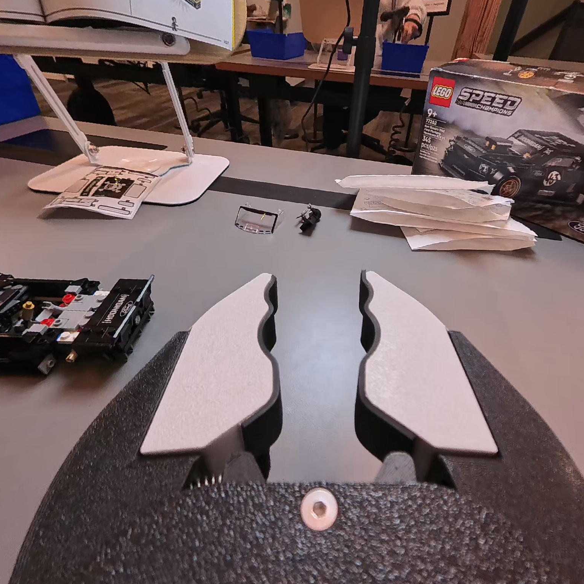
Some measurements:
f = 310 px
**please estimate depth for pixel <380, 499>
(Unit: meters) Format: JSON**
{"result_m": 0.049}

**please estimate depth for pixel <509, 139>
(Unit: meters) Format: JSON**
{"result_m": 0.335}

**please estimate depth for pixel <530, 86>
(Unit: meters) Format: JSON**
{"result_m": 0.298}

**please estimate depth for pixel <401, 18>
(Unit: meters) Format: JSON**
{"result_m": 1.461}

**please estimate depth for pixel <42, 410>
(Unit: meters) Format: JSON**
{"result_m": 0.201}

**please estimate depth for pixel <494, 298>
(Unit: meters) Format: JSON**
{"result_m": 0.266}

